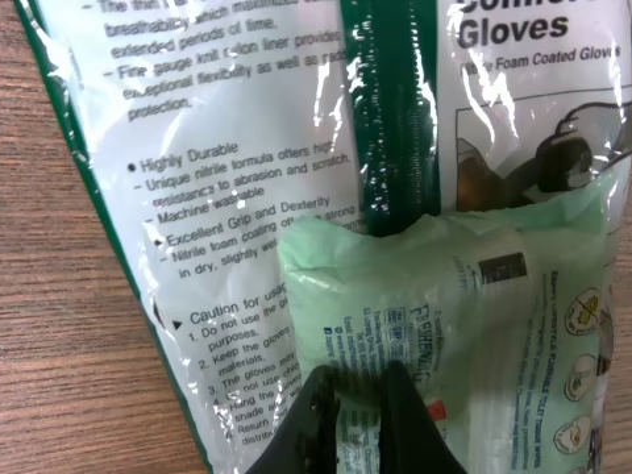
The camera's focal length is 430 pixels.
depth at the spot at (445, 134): 9.8cm
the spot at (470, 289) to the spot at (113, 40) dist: 8.4cm
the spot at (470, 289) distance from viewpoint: 8.9cm
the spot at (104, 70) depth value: 8.2cm
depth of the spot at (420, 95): 9.5cm
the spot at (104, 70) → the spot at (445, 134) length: 7.1cm
